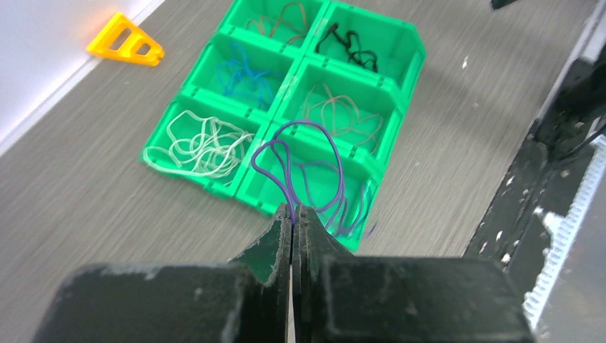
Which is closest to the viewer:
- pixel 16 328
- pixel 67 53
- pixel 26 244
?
pixel 16 328

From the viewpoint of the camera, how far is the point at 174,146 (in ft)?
1.630

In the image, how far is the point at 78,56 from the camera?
55.9cm

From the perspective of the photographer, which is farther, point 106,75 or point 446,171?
point 106,75

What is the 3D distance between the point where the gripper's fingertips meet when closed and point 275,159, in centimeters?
35.7

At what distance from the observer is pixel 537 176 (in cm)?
50.4

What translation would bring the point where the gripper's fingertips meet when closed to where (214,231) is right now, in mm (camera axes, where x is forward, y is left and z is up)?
(327, 134, -74)

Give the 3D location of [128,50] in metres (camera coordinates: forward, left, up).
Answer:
(0.556, 0.316, 0.221)

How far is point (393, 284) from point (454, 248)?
1.645 feet

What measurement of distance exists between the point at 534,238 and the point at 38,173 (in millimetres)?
799

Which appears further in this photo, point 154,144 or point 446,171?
point 446,171

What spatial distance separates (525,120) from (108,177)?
0.715 meters

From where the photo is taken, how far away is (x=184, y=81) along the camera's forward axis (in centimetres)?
51.2

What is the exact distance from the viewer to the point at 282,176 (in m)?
0.500

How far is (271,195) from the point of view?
1.608 feet

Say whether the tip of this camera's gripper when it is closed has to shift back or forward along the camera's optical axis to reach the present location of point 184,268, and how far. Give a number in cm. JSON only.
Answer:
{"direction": "back", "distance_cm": 11.6}

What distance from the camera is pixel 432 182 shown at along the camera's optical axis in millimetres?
501

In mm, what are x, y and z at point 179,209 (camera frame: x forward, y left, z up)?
(486, 196, -58)

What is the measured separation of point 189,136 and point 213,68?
0.422ft

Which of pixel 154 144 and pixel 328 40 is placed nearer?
pixel 154 144

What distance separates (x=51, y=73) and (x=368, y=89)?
54.8cm

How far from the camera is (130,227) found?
18.78 inches

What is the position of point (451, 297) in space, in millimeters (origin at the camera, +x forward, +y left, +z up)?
(32, -15, -13)

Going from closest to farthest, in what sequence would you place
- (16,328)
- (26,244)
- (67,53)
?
1. (16,328)
2. (26,244)
3. (67,53)

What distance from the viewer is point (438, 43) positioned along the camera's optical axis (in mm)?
581

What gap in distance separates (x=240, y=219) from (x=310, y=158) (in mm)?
145

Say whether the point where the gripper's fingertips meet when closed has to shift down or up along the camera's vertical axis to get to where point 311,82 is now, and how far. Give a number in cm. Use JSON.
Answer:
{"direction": "up", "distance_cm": 16.8}
